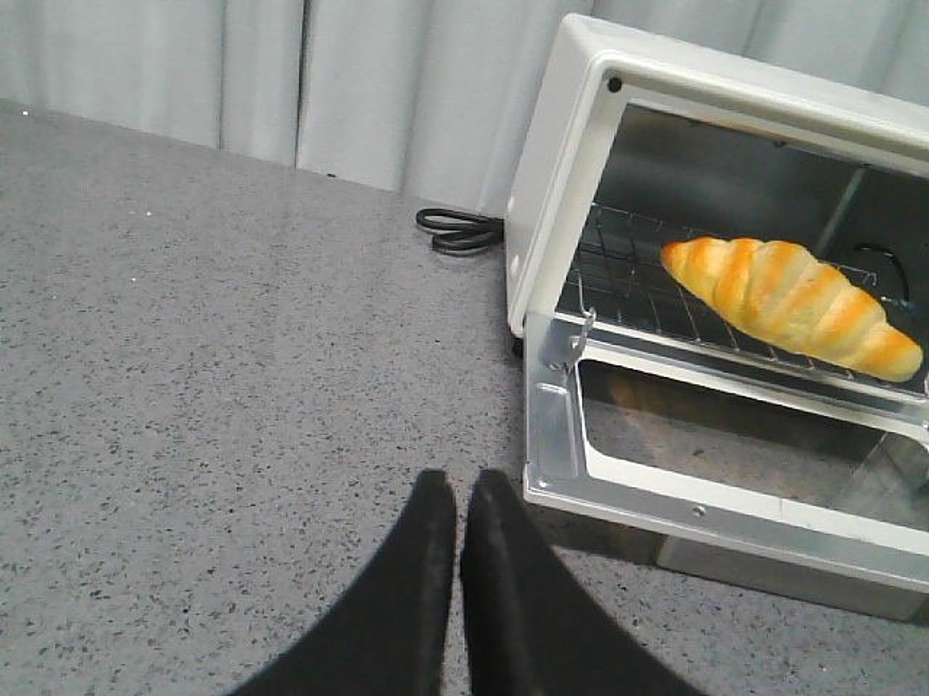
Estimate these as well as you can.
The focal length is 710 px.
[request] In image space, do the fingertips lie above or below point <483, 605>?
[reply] above
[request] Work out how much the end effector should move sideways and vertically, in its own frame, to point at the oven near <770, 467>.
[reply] 19.1 cm right / 16.9 cm down
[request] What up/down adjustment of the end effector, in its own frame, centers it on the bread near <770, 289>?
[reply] 5.5 cm down
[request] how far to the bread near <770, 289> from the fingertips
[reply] 34.2 cm
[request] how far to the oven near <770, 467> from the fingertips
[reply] 38.0 cm
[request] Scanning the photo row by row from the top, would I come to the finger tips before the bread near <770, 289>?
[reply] no
